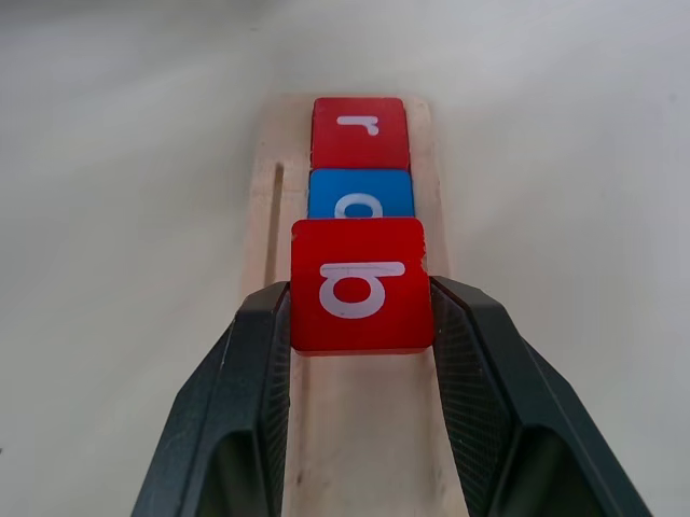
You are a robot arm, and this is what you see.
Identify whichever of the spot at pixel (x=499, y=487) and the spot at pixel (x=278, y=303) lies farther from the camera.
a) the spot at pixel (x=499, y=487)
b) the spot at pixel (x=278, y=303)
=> b)
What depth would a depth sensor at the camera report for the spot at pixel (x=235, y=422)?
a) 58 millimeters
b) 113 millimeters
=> a)
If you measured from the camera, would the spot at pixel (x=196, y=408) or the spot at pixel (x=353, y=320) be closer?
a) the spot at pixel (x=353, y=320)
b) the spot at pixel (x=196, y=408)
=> b)
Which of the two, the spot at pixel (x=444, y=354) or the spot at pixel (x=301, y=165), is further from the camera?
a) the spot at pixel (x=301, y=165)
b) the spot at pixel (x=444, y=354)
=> a)
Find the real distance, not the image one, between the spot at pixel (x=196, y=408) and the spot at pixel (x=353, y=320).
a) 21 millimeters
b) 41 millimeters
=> b)
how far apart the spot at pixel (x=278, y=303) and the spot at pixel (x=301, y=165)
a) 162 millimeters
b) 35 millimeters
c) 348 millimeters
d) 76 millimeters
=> d)
